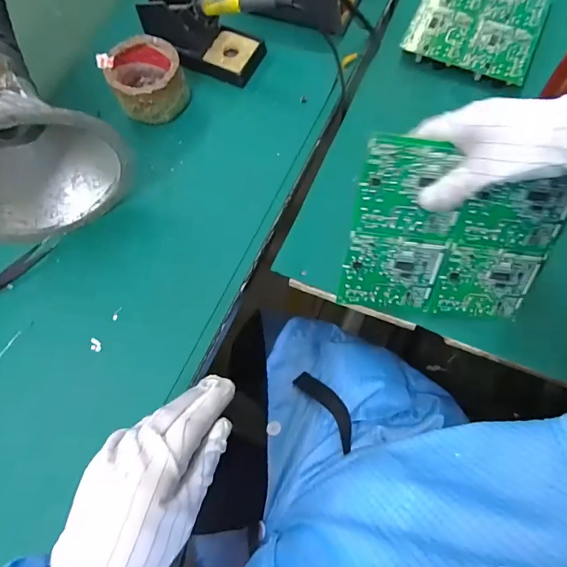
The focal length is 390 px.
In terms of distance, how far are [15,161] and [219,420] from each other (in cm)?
34.5

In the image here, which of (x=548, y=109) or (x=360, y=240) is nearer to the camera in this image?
(x=548, y=109)

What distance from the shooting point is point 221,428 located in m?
0.299

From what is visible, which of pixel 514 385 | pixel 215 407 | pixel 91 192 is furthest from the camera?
pixel 514 385

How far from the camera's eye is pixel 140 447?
0.888ft

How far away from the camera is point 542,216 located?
1.124ft

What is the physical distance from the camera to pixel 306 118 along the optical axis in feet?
1.639

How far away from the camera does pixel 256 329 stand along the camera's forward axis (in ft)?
2.090

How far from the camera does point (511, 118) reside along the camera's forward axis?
273 mm

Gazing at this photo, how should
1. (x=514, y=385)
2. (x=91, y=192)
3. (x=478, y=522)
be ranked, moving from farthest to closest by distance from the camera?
(x=514, y=385), (x=91, y=192), (x=478, y=522)

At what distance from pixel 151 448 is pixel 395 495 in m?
0.166

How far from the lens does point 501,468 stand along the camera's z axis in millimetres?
240

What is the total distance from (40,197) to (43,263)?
0.071 m

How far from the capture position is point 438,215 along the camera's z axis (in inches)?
13.64

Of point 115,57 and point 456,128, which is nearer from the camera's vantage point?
point 456,128

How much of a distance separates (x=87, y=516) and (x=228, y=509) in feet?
1.329

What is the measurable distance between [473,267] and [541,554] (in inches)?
9.78

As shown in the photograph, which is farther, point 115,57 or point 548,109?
point 115,57

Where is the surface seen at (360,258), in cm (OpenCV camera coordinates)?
(7.6, -2.4, 37.7)

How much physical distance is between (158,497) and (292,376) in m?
0.335

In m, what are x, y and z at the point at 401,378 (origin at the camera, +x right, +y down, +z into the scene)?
(0.168, 0.135, 0.549)

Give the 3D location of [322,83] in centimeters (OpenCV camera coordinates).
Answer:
(5.2, -25.7, 50.6)

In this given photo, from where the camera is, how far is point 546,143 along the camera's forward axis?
25.9cm
